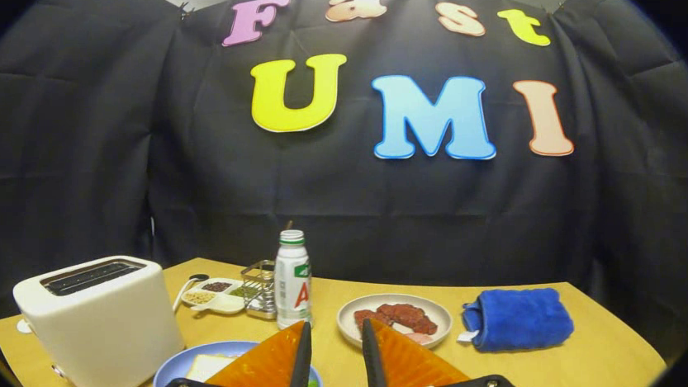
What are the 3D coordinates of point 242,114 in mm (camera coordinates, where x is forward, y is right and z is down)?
(794, -330, -303)

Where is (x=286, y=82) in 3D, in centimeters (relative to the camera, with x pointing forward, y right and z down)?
(78.9, -18.6, -42.3)

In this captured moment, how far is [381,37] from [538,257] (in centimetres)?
94.4

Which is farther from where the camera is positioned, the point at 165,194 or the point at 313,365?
the point at 165,194

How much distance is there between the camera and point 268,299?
1.407 feet

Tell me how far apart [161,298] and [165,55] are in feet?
3.89

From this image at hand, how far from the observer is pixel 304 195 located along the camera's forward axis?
2.451 feet

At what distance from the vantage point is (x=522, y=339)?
0.922 feet

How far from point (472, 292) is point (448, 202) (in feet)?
0.92

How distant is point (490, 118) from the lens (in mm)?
656

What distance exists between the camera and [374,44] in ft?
2.44

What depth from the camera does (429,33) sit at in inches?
27.56

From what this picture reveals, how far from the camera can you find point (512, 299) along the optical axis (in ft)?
1.17

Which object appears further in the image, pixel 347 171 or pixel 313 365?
pixel 347 171

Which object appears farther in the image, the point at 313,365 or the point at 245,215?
the point at 245,215

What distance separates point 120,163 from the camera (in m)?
0.71

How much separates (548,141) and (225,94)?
1066 mm

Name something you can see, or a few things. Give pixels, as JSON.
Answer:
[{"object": "toaster", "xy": [99, 321]}]
